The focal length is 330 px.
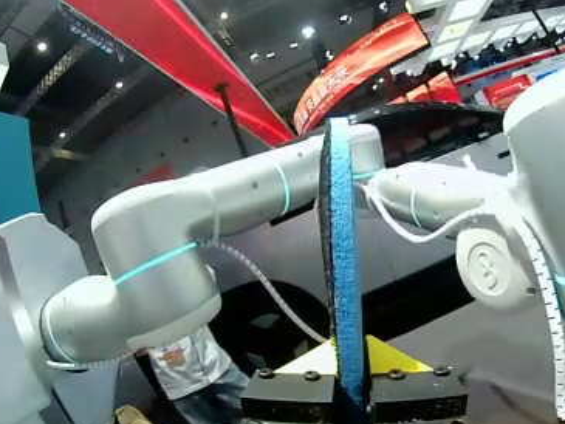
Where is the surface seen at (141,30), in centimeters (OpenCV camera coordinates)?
(-257.8, -304.0, 465.5)

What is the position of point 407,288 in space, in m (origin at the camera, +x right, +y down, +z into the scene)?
(1.025, 0.642, 2.531)

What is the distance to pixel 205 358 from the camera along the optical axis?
144.4 cm

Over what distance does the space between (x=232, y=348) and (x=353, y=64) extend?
5.632 m

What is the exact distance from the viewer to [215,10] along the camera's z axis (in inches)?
206.20

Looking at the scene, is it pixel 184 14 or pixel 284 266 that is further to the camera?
pixel 184 14

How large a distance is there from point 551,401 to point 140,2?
6.006 m

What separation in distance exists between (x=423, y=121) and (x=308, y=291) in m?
1.700

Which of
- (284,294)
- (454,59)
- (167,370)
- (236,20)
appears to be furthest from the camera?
(454,59)

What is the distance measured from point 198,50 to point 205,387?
18.936 ft

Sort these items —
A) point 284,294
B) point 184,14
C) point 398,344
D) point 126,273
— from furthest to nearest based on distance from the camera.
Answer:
point 184,14, point 284,294, point 398,344, point 126,273

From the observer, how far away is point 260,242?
272.5 centimetres

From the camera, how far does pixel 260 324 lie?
2.784 meters

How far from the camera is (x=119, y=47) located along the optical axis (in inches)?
202.06

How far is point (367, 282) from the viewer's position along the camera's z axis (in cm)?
257.8

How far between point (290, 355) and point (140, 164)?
585.5cm

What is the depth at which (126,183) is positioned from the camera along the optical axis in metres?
6.951

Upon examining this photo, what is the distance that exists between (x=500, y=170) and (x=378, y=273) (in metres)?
1.366

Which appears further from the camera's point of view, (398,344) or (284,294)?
(284,294)

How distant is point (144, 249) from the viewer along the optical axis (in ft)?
1.191

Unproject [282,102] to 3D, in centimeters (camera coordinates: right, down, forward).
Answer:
(-7.1, -259.9, 759.0)

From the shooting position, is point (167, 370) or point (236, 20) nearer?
point (167, 370)

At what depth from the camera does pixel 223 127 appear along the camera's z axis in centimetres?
693.1
